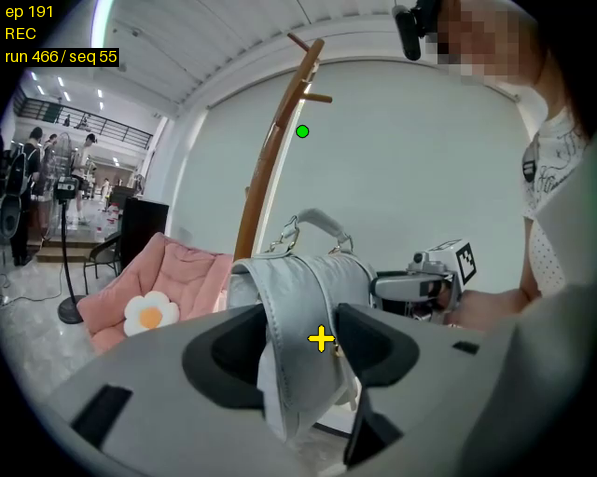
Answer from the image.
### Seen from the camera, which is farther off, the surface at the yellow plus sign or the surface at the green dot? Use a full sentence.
Between the surface at the yellow plus sign and the surface at the green dot, the one lying at greater depth is the surface at the green dot.

